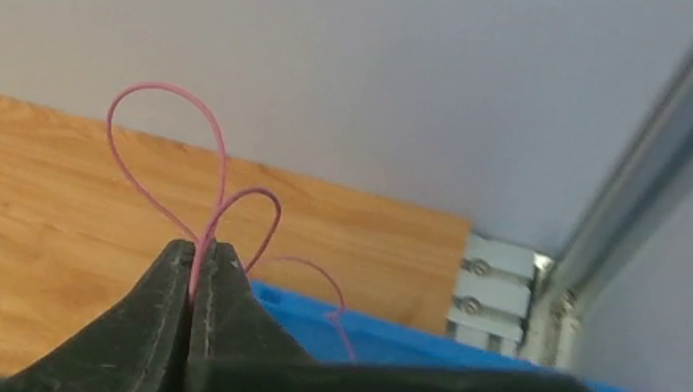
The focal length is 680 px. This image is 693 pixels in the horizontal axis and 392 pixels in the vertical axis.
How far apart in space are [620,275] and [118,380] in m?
0.410

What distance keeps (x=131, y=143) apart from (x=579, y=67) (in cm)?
33.5

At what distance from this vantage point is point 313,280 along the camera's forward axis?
480 mm

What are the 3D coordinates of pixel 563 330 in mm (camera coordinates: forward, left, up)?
(505, -145, -92)

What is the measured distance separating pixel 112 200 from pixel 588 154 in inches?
12.91

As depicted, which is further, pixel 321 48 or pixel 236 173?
pixel 236 173

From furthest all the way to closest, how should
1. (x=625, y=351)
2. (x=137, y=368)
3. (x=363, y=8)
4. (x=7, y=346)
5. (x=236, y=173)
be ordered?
(x=236, y=173) > (x=7, y=346) > (x=625, y=351) > (x=363, y=8) > (x=137, y=368)

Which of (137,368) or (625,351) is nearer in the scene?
(137,368)

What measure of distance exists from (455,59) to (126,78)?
0.786ft

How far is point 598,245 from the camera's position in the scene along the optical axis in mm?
452

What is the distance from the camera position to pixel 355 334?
35.3cm

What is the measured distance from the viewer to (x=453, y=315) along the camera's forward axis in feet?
1.599

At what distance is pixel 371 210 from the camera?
50.9 cm

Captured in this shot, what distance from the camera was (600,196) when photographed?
43.6 cm

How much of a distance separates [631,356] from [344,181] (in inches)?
8.53

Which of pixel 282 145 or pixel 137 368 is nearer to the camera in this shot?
pixel 137 368

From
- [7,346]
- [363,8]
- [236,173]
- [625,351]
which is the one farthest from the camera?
[236,173]

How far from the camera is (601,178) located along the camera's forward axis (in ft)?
1.407

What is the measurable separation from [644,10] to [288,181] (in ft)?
0.889

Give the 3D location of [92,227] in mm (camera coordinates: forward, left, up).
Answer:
(493, 192, -24)

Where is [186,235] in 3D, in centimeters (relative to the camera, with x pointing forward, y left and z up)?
(49.4, 11.9, -3.0)

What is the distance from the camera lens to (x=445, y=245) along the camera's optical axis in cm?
49.7

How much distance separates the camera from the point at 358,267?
0.486 meters
